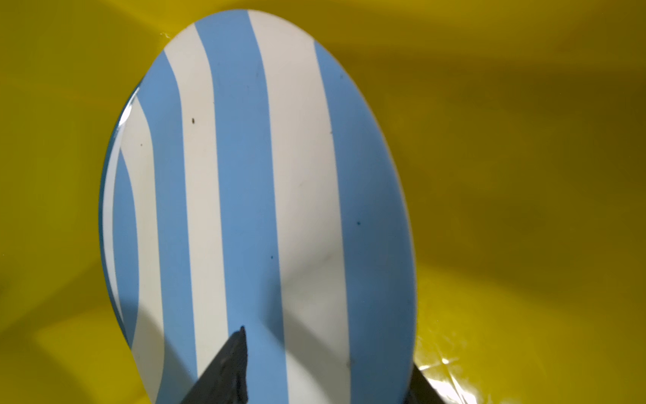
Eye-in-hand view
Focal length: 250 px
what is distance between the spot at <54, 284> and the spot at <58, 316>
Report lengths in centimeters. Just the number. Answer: 2.4
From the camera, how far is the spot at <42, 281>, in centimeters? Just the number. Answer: 16.5
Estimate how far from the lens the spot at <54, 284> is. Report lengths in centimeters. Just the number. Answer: 17.1
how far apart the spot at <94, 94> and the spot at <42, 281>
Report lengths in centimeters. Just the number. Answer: 12.5
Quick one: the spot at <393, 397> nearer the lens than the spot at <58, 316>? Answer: Yes
